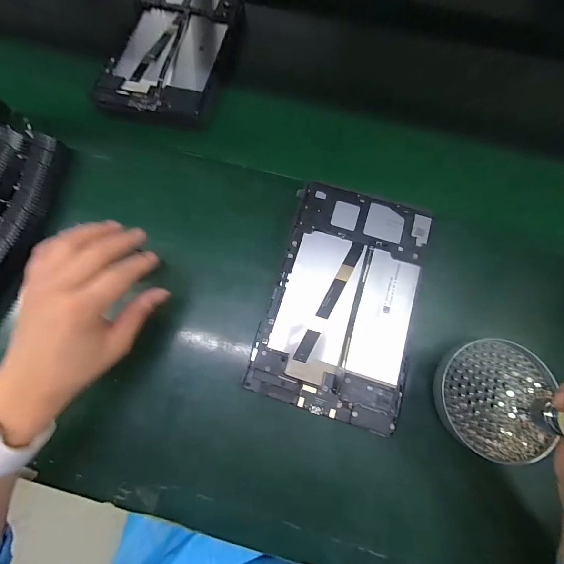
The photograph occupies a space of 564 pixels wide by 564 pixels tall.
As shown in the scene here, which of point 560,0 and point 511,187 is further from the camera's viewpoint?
point 560,0

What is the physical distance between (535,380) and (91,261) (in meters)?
0.43

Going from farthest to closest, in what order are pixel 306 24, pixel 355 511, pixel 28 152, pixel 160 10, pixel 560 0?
1. pixel 306 24
2. pixel 560 0
3. pixel 160 10
4. pixel 28 152
5. pixel 355 511

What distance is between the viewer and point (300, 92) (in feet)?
2.97

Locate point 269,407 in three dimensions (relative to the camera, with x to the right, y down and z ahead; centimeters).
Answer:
(-1.3, 13.7, 32.6)

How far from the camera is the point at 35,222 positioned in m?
0.34

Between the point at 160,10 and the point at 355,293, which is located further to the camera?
the point at 160,10

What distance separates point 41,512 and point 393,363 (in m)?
1.31

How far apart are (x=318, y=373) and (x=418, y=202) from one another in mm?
443

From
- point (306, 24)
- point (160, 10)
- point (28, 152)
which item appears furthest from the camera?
point (306, 24)

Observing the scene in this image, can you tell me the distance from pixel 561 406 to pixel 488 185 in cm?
38.5

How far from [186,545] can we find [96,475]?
0.421ft

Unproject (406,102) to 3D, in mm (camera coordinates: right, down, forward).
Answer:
(350, -507, 839)

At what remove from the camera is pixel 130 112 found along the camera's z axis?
1.270 ft

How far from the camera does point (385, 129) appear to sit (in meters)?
0.61

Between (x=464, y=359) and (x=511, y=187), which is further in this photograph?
(x=511, y=187)

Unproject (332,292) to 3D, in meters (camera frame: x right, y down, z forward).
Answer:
(0.054, 0.011, 0.314)

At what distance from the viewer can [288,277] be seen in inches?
12.63

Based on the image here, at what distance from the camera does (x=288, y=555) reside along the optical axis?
278 millimetres

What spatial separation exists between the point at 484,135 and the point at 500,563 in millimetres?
559

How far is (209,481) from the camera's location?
0.29 m

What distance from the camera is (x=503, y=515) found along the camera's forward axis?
28.7cm

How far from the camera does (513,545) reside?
278 mm
